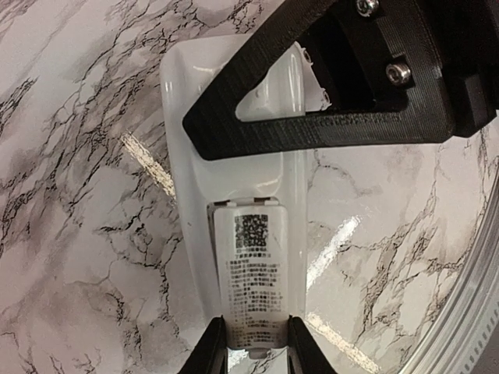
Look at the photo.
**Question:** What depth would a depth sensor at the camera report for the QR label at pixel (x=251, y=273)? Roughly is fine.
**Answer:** about 8 cm

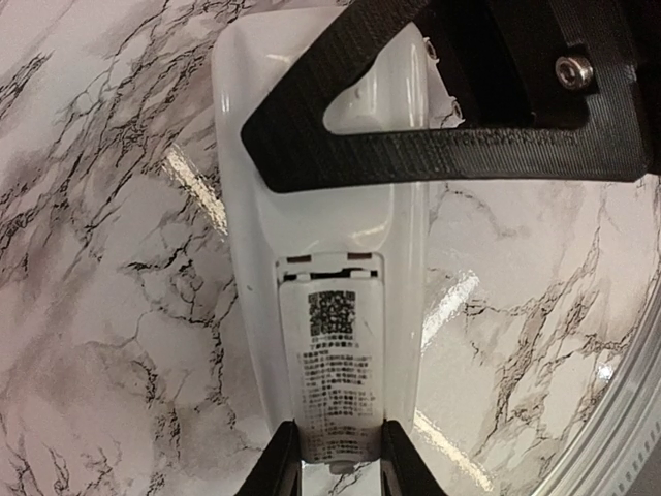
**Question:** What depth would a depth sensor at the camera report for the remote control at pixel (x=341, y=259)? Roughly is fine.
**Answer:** about 7 cm

